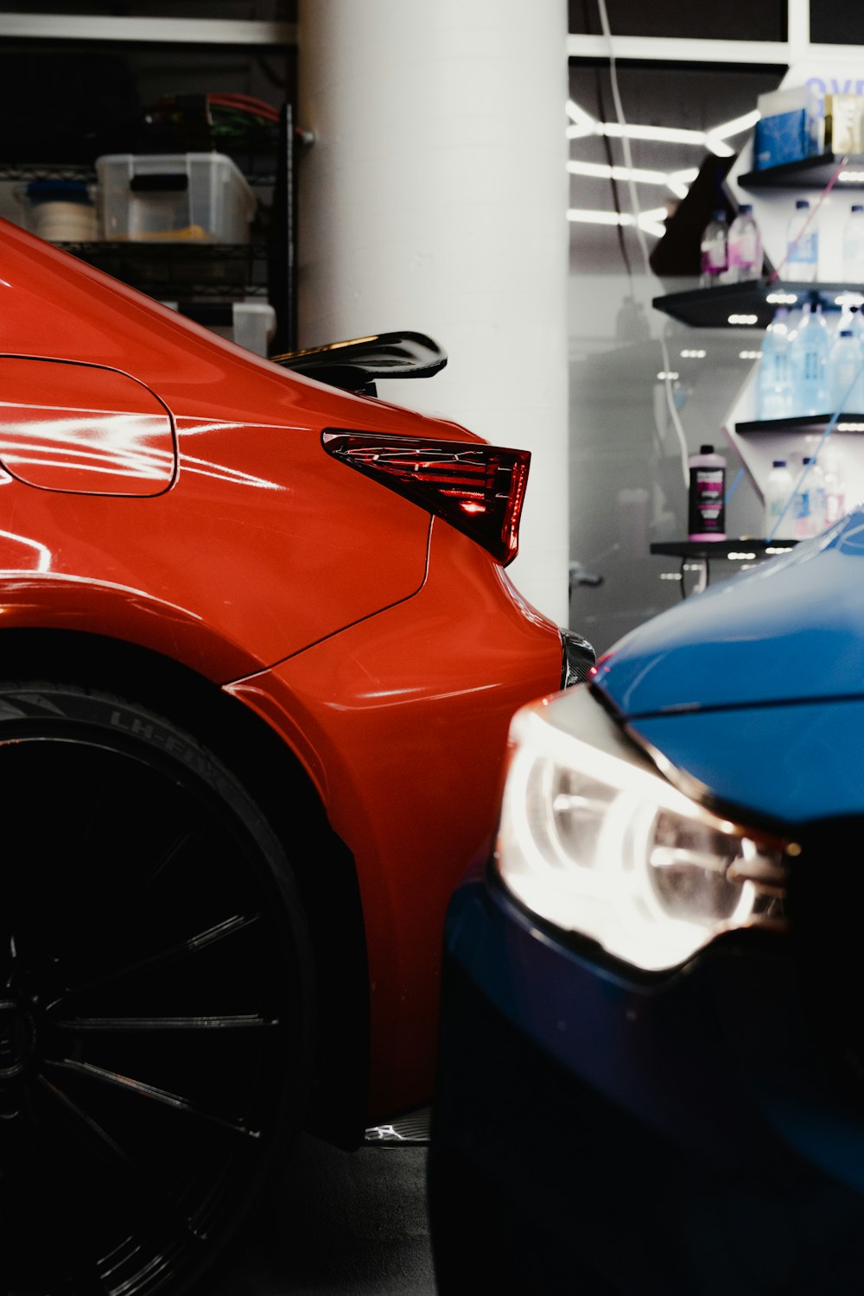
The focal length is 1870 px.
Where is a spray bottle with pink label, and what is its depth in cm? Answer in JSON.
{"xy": [706, 495], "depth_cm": 432.5}
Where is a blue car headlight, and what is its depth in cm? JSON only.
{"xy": [625, 842], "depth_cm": 194.1}
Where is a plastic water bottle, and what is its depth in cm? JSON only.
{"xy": [810, 362], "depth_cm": 434.9}
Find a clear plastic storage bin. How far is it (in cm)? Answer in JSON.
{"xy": [174, 197], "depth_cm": 393.5}
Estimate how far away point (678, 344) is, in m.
4.713
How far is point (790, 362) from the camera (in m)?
4.363
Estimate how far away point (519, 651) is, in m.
2.328
